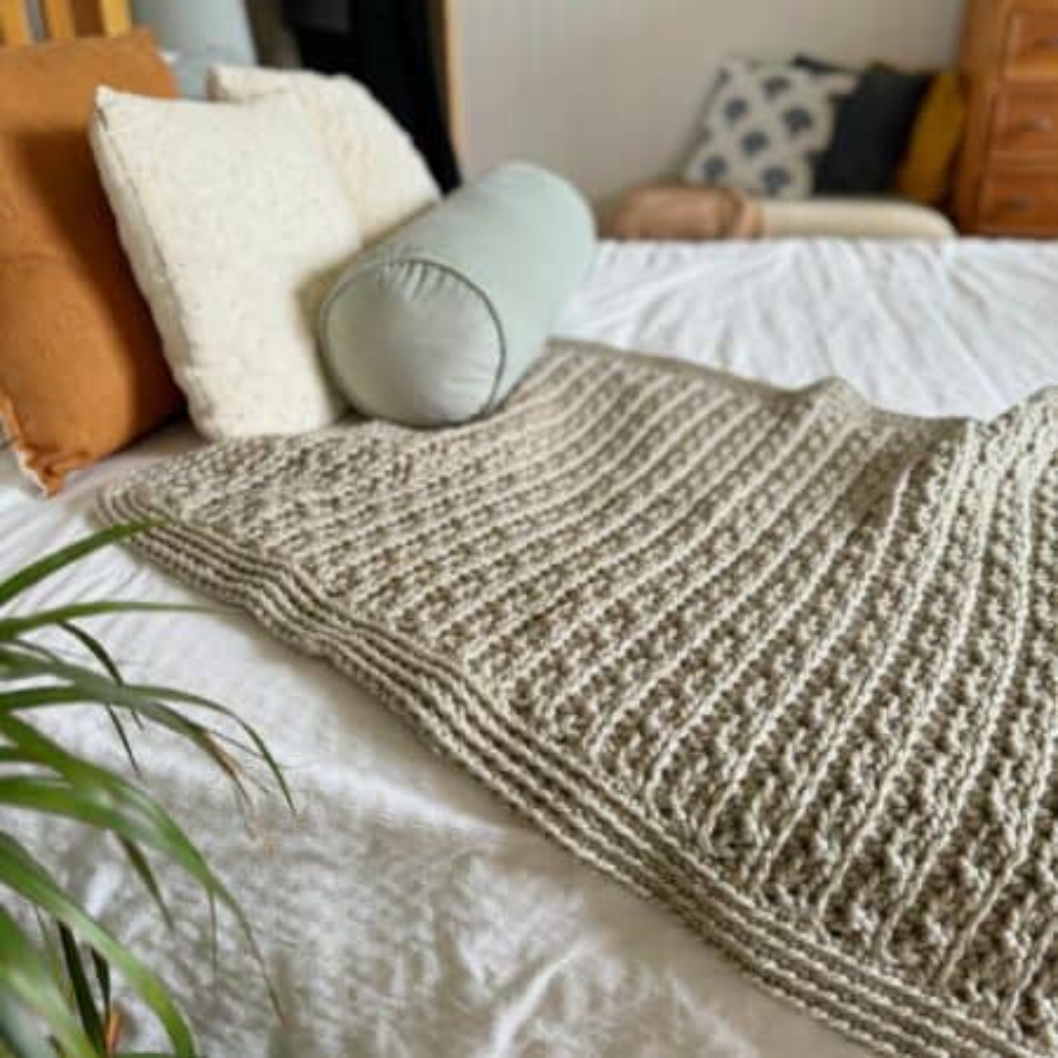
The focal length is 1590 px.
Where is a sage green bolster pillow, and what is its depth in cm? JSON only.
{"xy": [457, 299], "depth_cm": 203.5}
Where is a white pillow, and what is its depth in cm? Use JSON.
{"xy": [231, 252], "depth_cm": 198.3}
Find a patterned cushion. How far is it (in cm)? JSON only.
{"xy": [765, 128], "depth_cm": 392.1}
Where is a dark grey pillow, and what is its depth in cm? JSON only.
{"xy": [868, 130], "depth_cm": 379.4}
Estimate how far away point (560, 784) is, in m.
1.54
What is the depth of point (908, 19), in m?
3.92
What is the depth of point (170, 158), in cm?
195.2
